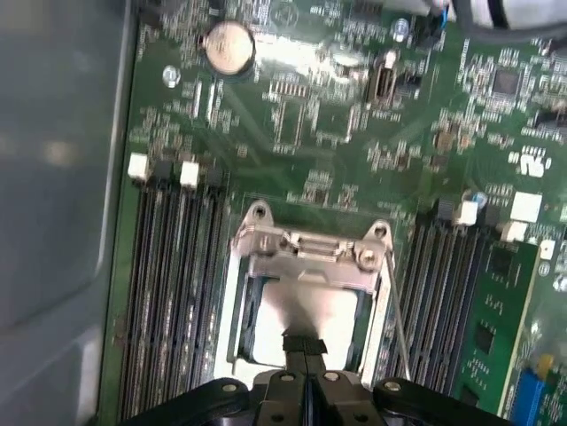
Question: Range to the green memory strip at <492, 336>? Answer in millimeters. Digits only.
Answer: 147

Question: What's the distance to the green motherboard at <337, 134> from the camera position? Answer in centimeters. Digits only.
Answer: 15.7

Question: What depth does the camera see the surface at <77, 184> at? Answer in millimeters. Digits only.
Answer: 127

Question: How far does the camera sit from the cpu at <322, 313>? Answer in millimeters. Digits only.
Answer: 158

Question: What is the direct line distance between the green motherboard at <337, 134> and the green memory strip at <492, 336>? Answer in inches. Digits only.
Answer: 4.3

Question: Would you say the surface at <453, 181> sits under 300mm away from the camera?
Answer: Yes

